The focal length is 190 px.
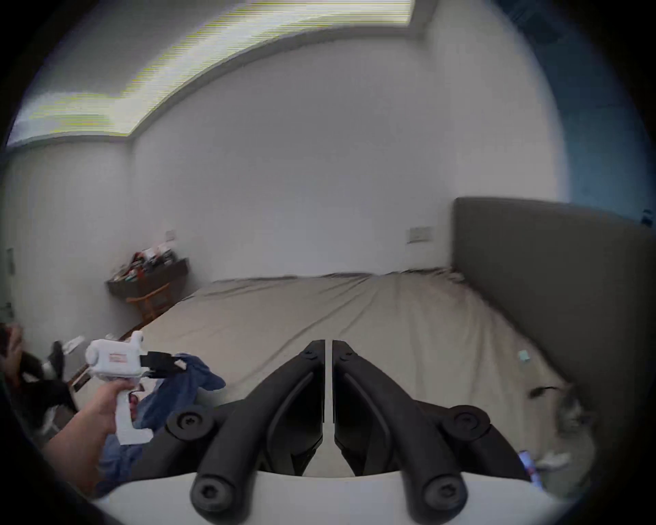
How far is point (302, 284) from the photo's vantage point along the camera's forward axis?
1.315 metres

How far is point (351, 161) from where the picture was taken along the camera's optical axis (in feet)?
3.789

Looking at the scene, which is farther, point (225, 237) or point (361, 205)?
point (225, 237)

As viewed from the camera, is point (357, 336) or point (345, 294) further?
point (345, 294)

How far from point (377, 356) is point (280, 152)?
133.8 centimetres

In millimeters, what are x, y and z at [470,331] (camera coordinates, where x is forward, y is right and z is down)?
(613, 574, 274)

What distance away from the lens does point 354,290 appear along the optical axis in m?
1.145

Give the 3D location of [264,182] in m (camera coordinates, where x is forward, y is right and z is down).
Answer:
(1.272, -0.450, -0.576)

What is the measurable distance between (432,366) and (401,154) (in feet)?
3.945

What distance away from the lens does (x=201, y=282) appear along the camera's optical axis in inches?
63.77

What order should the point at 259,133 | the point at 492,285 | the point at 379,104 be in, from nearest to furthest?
the point at 492,285
the point at 379,104
the point at 259,133

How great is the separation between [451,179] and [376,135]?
59.0 cm

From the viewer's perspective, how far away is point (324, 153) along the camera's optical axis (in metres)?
1.161

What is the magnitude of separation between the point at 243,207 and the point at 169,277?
3.096 feet

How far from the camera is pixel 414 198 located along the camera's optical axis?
3.825ft

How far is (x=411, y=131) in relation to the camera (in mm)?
1023

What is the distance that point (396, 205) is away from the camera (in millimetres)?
1202
